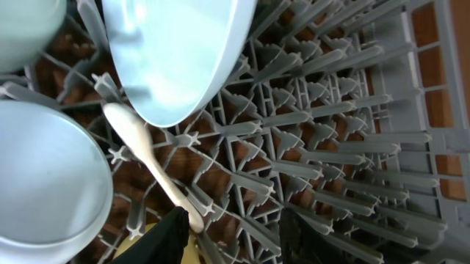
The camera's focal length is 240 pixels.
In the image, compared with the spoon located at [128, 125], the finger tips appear lower.
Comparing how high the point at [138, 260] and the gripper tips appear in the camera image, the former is lower.
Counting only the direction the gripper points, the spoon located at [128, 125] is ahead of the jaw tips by 102 millimetres.
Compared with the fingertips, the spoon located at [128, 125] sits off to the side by 84 millimetres to the left.
